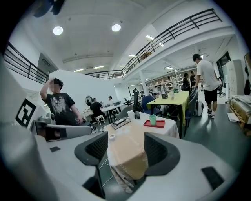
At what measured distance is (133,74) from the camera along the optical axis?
4.272 m

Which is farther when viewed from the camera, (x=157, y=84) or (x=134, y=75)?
(x=134, y=75)

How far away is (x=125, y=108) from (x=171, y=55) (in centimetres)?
344.0

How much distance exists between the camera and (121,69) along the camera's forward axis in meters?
5.374

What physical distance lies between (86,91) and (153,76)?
15.897 feet

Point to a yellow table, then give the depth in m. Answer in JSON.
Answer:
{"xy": [176, 97], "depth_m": 0.820}

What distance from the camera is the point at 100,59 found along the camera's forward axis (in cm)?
437.3

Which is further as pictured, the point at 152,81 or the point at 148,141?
the point at 152,81

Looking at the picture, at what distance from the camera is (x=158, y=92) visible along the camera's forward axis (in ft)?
10.458

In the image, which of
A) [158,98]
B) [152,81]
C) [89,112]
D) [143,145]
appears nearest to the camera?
[143,145]

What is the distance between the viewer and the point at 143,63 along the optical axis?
10.377ft

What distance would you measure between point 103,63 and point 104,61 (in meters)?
0.265

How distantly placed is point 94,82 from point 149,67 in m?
3.517

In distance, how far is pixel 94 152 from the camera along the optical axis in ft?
0.175

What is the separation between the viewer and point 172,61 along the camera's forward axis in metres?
2.802

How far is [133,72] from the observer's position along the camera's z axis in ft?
13.906

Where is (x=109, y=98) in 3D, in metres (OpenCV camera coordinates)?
(-0.843, -0.166, 2.876)

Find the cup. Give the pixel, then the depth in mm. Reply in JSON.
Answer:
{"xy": [153, 119], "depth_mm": 481}

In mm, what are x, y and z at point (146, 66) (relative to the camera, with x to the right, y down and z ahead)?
(1204, -2146, 3157)
